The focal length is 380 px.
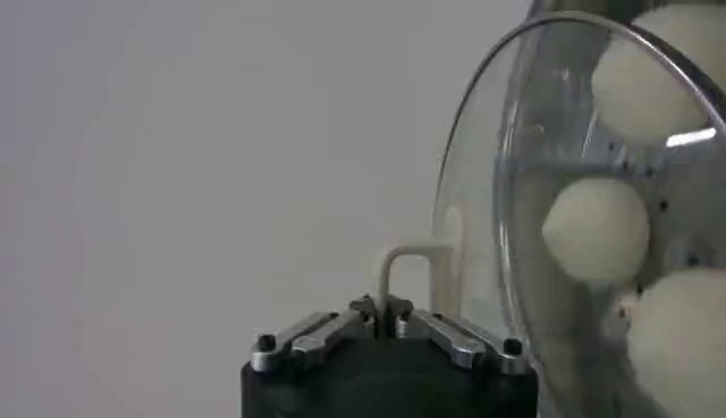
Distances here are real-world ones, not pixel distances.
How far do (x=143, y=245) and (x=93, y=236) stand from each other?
2.69 inches

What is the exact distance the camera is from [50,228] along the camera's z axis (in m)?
0.49

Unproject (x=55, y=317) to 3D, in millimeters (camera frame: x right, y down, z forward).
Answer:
(-413, 138, 497)

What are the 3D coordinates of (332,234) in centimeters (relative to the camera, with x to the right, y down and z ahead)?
(-4.0, 2.6, 47.8)

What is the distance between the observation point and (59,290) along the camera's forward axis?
0.49 m

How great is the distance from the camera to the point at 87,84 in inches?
18.70

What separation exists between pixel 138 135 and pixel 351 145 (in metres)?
0.27

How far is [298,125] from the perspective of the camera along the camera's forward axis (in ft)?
1.55

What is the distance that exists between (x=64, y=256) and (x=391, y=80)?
1.603ft

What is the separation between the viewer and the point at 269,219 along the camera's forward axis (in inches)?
18.78

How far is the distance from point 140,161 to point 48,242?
16.9cm

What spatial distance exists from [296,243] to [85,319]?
0.995ft

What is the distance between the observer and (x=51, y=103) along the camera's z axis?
0.48 m

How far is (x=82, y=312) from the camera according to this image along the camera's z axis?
0.49 meters

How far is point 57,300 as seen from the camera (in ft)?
1.63

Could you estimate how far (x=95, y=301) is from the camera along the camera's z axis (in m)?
0.49

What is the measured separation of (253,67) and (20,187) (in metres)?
0.34

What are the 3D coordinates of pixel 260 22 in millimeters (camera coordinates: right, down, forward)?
(-132, -243, 473)
